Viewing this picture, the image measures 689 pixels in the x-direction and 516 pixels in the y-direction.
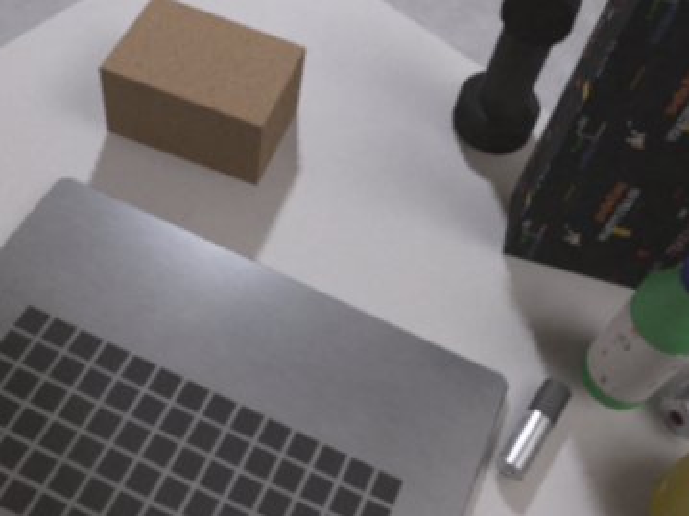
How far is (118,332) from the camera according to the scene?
58.6cm

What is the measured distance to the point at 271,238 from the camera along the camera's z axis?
65.0 centimetres

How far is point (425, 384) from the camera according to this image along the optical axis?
59.4cm

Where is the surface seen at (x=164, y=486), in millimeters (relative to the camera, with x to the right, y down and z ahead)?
(-105, 133, 540)

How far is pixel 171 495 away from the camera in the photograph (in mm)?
538

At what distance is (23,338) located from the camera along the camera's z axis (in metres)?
0.575

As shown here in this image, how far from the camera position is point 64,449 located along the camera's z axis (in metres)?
0.543

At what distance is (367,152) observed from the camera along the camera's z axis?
0.702m

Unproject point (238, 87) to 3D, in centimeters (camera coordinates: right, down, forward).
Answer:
(-7.5, -12.1, 62.5)

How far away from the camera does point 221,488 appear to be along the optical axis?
543mm

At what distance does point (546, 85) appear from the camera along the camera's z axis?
1745 millimetres

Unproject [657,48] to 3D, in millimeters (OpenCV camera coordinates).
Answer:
(172, -115, 469)
